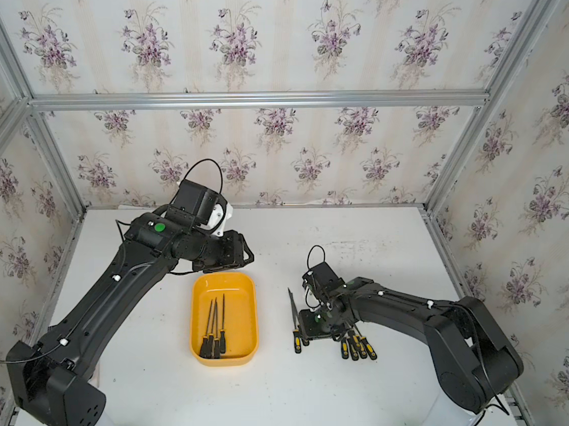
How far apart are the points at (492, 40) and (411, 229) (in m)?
0.54
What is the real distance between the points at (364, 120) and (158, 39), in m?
0.59
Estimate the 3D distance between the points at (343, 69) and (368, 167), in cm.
34.3
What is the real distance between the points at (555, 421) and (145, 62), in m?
1.24
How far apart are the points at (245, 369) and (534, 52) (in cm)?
99.9
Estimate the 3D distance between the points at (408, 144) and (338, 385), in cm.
72.9
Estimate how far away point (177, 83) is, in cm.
95.7
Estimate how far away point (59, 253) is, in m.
1.16
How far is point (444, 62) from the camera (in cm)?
92.2
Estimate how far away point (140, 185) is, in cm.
120.0
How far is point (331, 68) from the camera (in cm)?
93.9
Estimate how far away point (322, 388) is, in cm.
86.1
